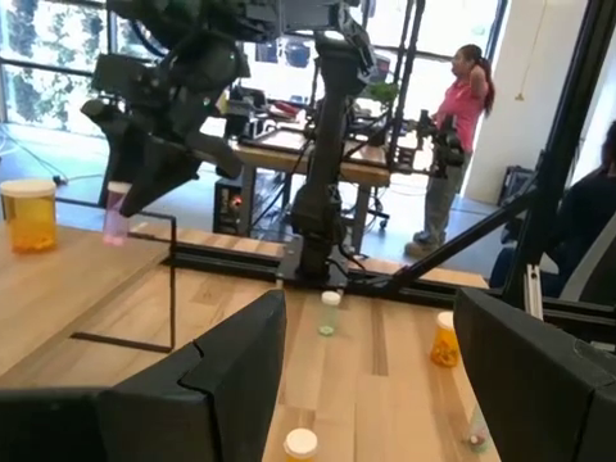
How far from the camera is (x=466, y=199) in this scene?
5.185 m

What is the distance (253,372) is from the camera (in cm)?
7.7

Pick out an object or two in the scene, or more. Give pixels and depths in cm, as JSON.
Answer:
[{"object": "shelf board", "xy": [32, 295], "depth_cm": 35.2}, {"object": "bottle", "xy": [116, 221], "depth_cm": 42.6}]

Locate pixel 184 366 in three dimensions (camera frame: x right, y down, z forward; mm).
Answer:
(-19, 21, 66)

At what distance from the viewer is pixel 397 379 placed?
538mm

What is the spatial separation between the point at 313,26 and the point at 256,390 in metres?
0.560

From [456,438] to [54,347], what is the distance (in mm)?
403

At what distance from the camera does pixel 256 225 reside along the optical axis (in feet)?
9.005

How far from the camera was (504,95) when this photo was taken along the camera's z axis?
470.1cm

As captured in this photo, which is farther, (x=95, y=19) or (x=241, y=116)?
(x=95, y=19)

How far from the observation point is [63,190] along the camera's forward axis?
3.453 m

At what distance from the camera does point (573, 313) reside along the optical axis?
74.4cm

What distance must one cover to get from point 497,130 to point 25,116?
5.230m

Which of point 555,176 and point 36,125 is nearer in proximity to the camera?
point 555,176

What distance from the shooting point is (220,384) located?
6.3 cm

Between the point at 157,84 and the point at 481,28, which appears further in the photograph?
the point at 481,28

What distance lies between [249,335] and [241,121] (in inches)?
146.11

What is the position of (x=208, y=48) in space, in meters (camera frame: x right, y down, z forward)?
(-0.098, -0.182, 0.419)
